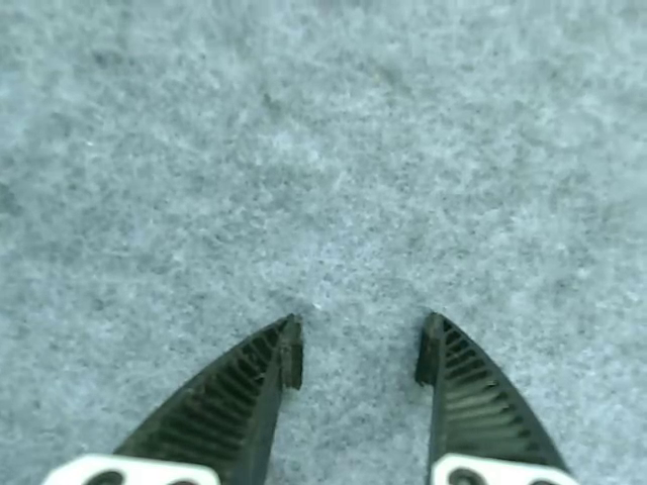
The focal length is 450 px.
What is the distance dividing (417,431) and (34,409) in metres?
0.098

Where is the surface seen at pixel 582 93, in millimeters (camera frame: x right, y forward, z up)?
(65, 120, 39)

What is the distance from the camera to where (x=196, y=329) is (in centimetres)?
11.5

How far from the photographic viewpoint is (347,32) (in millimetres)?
112

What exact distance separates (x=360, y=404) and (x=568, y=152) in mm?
87

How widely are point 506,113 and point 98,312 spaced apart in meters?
0.114

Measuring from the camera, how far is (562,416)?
128 mm

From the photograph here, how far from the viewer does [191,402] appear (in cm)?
8.8

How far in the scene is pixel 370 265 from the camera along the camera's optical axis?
118mm

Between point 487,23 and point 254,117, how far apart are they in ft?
0.207

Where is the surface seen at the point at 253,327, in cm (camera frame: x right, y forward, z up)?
(-2.1, 11.7, -2.2)

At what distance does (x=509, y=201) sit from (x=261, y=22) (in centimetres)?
7.7

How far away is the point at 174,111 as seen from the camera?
0.110 meters

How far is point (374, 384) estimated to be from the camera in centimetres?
12.2

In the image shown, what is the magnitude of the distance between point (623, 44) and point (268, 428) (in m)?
0.130

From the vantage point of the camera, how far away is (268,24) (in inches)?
4.31

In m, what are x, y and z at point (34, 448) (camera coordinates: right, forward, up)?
(-0.075, 0.114, -0.051)

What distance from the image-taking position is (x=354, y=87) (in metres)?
0.113
